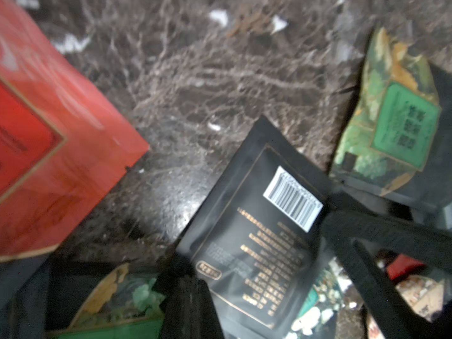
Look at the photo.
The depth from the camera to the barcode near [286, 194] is 4 inches.
